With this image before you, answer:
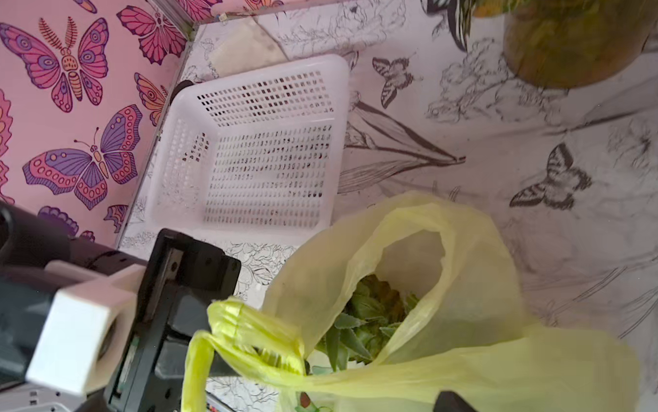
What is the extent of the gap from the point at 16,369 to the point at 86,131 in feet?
2.480

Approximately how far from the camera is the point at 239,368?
15.3cm

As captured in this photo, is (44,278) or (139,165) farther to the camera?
(139,165)

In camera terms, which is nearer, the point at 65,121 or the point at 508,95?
the point at 508,95

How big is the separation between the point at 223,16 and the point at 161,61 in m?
0.196

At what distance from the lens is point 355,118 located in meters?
0.572

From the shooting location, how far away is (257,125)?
0.638 m

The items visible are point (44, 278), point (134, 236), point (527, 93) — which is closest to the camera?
point (44, 278)

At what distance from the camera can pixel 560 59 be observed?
446mm

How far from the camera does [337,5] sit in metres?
0.662

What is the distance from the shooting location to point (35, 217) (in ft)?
0.552

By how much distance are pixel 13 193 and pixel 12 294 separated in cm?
69.1

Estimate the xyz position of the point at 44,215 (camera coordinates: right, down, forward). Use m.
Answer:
(-0.608, 0.017, 0.609)

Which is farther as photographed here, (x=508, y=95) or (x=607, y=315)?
(x=508, y=95)

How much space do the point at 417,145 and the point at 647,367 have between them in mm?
328

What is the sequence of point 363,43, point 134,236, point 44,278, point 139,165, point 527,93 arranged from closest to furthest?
1. point 44,278
2. point 527,93
3. point 363,43
4. point 134,236
5. point 139,165

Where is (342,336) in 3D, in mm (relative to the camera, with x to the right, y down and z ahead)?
(9, 101, 275)

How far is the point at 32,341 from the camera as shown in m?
0.095

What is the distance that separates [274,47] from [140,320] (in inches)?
24.64

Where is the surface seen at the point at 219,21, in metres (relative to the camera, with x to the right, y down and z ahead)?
(-0.273, -0.419, 0.795)

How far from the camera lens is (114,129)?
2.388ft

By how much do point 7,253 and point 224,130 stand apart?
0.543m

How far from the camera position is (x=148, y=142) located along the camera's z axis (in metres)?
0.816
